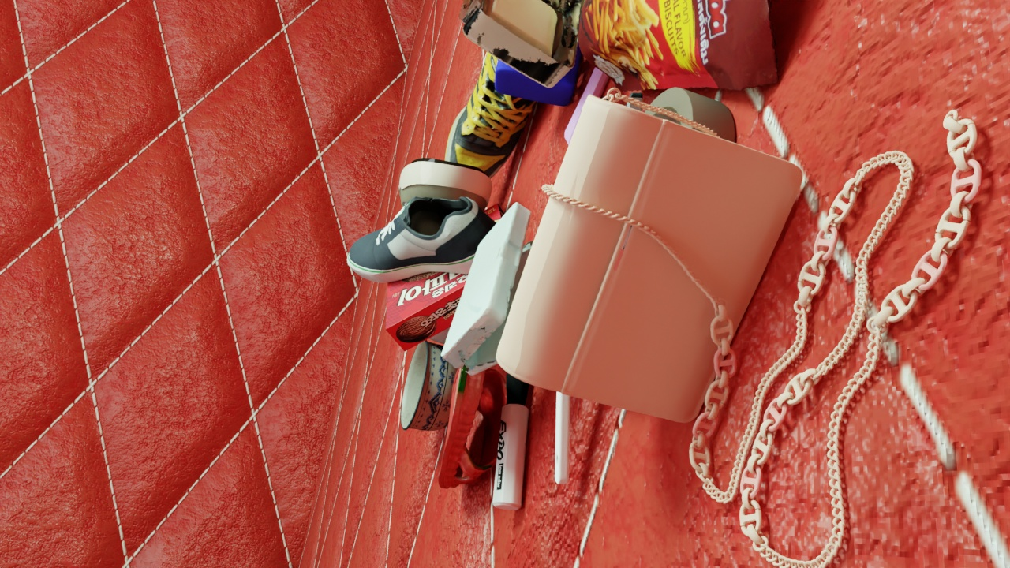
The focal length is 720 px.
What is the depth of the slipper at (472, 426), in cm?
70.1
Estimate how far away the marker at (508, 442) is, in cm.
64.3
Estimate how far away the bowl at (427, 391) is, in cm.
90.4
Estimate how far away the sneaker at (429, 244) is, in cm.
80.2
